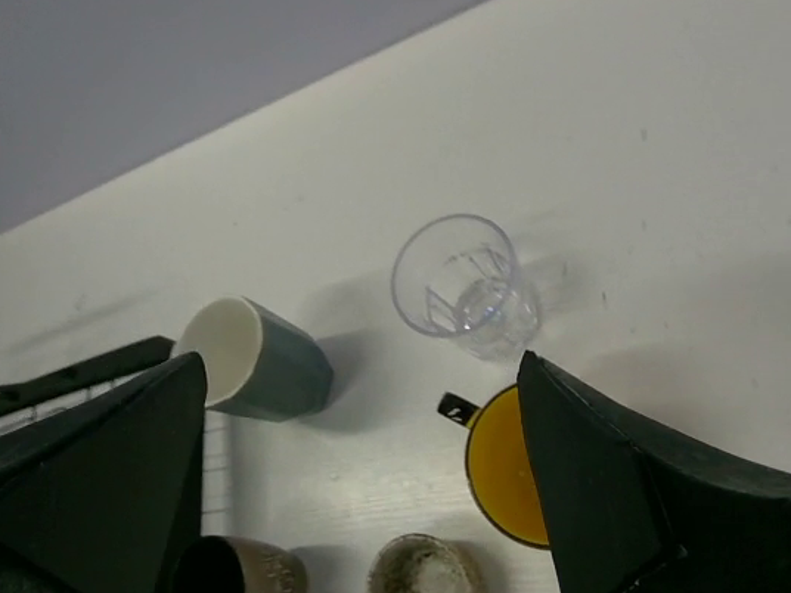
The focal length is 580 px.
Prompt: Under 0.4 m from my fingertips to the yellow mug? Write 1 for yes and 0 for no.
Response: 1

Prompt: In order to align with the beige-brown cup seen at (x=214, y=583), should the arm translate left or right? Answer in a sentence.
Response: To bring the tool in line with the beige-brown cup seen at (x=214, y=583), nudge it left.

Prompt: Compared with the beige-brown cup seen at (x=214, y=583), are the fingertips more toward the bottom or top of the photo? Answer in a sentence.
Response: The fingertips are nearer the top of the photo than the beige-brown cup seen at (x=214, y=583).

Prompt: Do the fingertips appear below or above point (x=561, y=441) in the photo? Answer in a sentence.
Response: In the photo, the fingertips are above point (x=561, y=441).

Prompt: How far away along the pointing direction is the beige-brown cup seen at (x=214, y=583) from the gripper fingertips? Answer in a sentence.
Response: Along where the gripper points, the separation between its tips and the beige-brown cup seen at (x=214, y=583) is 0.022 m.

